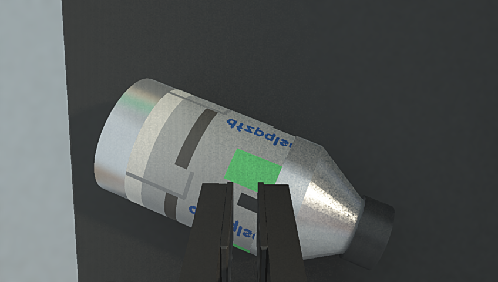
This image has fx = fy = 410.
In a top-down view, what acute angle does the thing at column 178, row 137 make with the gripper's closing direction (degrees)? 22
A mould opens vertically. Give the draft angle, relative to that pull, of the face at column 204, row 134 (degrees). 63
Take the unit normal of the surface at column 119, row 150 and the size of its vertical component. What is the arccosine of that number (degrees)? 13
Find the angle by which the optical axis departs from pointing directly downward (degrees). 9
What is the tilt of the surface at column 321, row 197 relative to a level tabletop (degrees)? 36
